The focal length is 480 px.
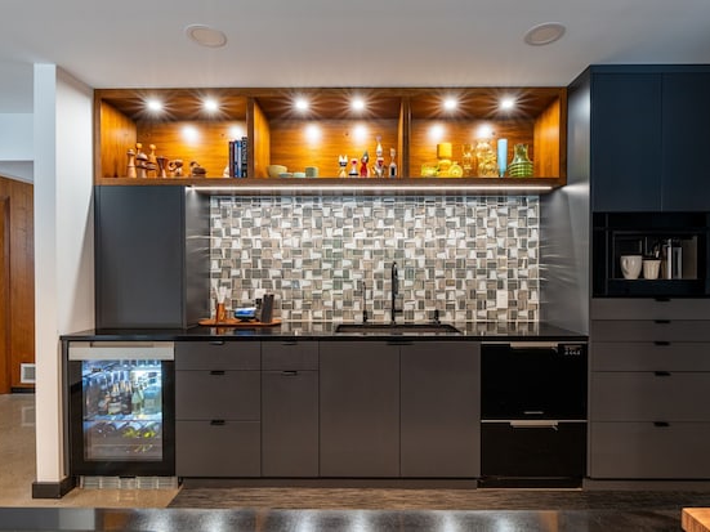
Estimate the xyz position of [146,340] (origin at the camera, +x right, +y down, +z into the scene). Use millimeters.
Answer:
(-1239, 444, 2853)

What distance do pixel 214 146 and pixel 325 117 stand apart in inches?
33.1

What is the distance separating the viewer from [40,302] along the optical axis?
2826mm

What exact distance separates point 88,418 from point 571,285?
309 cm

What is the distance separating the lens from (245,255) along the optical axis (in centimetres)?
354

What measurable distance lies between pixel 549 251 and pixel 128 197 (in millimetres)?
2864

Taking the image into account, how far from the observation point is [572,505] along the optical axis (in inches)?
104

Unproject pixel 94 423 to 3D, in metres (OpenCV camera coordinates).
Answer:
(-1.59, 0.96, 2.94)

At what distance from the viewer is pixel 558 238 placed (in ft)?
10.4

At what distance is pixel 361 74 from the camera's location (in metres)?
2.87

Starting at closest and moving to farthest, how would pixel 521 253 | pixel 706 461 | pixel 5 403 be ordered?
pixel 706 461 → pixel 521 253 → pixel 5 403

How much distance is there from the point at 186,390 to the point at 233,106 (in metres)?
1.87

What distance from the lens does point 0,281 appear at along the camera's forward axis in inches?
198

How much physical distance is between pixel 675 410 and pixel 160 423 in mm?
3042

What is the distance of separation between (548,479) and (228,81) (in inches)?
123

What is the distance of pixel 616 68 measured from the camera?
9.04 feet

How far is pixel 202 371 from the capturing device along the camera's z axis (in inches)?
112

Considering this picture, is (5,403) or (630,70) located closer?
(630,70)

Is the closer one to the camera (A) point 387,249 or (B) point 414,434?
(B) point 414,434

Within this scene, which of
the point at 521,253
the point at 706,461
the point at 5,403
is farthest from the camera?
the point at 5,403

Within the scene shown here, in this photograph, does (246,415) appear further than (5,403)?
No

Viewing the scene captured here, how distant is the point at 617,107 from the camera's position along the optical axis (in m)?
2.77

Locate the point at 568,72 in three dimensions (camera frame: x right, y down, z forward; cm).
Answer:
(128, -116, 284)
